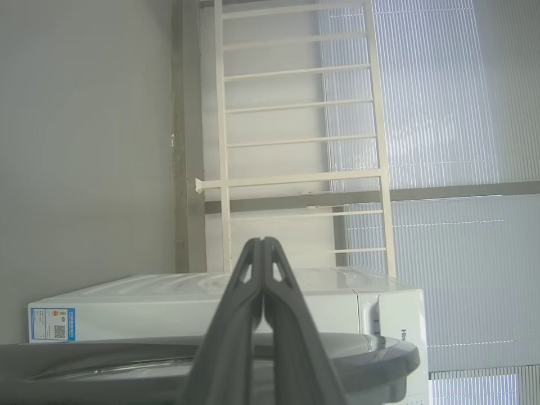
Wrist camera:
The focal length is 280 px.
In this picture, how far from the camera is pixel column 106, row 125?

77.3 centimetres.

What's the distance to pixel column 120, row 221 from the camera position?

81.0 centimetres.

Need the farther of pixel column 7, row 113 and pixel column 488, row 220 from the camera.

Pixel column 488, row 220.

Which has the larger distance to the camera, pixel column 463, row 350 or pixel column 316, row 281?

Pixel column 463, row 350.

So how far away from us is pixel column 46, row 244 in this picture?

57.4 centimetres.

